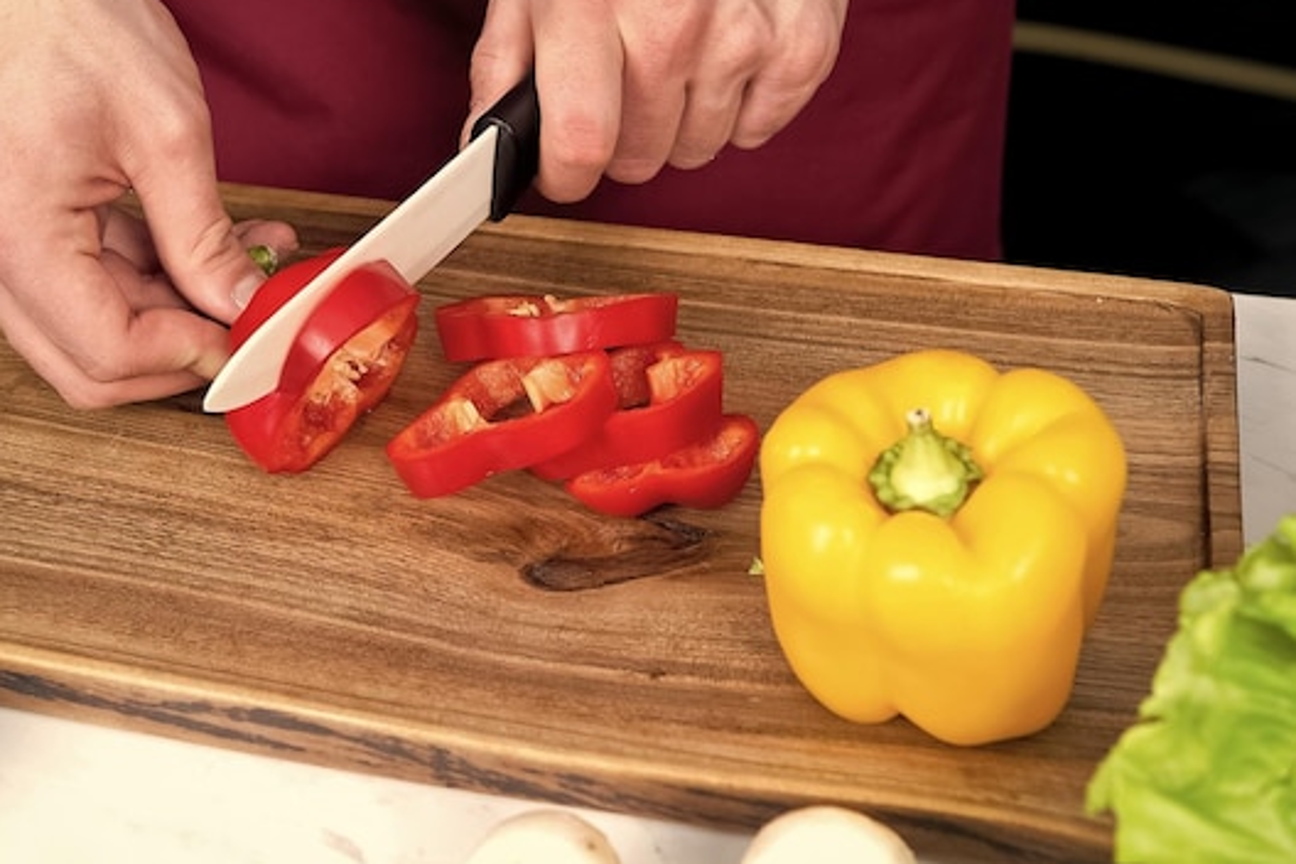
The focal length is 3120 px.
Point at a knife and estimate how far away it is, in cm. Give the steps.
Position in the image: (403, 236)
Endpoints: (204, 408), (536, 123)
Apparent size = sqrt((536 - 204)^2 + (408 - 123)^2) = 438 px
True size: about 11.8 cm
Depth = focal length * true size / apparent size = 3120 * 11.8 / 438 = 84.1 cm
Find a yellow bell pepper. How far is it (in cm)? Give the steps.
Position in the image: (941, 543)
Endpoints: (926, 730), (956, 352)
Apparent size = sqrt((956 - 926)^2 + (730 - 352)^2) = 379 px
True size: about 9.2 cm
Depth = focal length * true size / apparent size = 3120 * 9.2 / 379 = 75.7 cm
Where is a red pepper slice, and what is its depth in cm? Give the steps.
Position in the image: (553, 325)
Endpoints: (438, 332), (676, 315)
Apparent size = sqrt((676 - 438)^2 + (332 - 315)^2) = 239 px
True size: about 6.6 cm
Depth = focal length * true size / apparent size = 3120 * 6.6 / 239 = 86.2 cm
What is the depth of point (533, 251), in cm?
94.5
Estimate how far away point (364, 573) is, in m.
0.835
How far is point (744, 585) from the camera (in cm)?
82.6
